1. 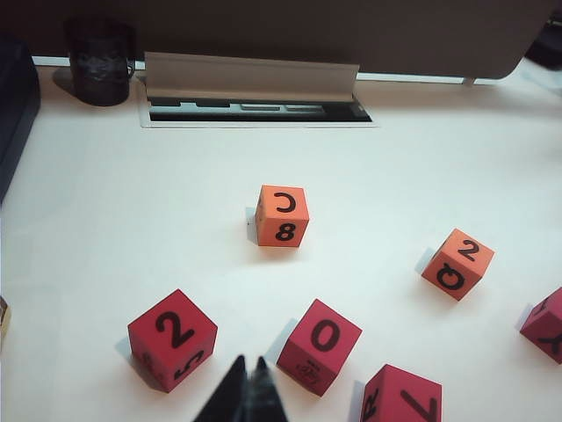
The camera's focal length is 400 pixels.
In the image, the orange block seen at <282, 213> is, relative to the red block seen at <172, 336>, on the right.
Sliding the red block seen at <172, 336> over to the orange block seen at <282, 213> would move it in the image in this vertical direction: up.
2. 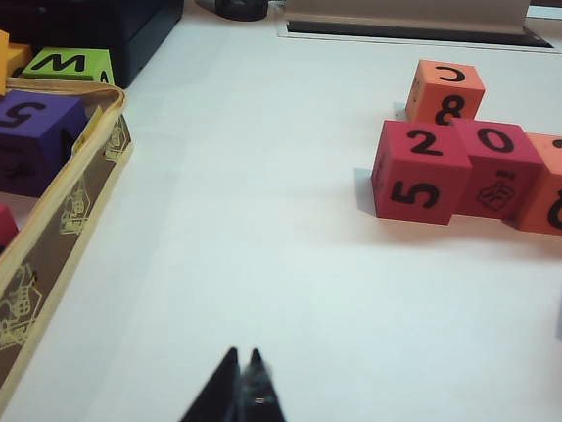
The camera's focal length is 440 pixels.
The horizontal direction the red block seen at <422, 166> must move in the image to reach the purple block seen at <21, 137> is left.
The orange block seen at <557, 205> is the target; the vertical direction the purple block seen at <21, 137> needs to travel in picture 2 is down.
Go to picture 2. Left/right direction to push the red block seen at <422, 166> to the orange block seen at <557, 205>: right.
